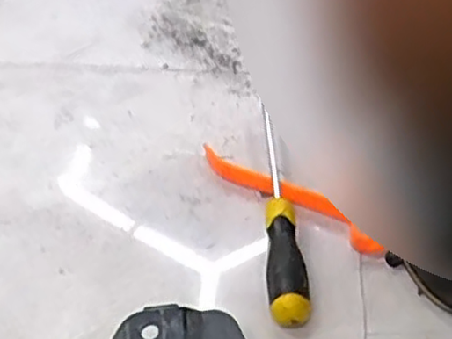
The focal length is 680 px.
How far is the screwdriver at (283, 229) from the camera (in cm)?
57.1
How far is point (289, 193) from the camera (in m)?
0.583
